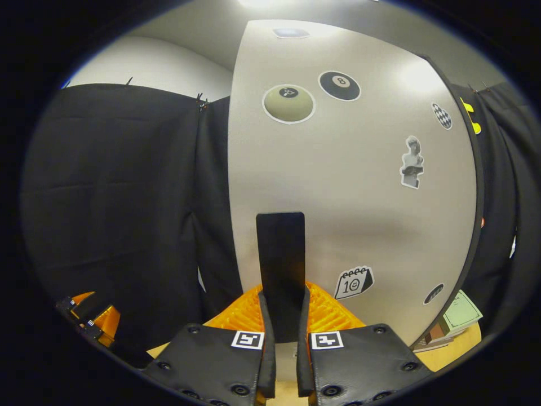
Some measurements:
Looking through the camera, the surface at <288, 129> is about 14.8 centimeters away.
Looking through the camera, the surface at <285, 321> is about 11.2 centimeters away.
Looking through the camera, the surface at <271, 235> is about 11.8 centimeters away.
Looking through the camera, the surface at <274, 230> is about 11.9 centimeters away.
Looking through the camera, the surface at <245, 88> is about 14.0 centimeters away.
Looking through the camera, the surface at <393, 134> is about 14.2 centimeters away.
The surface at <417, 136> sits 14.0 centimeters from the camera.
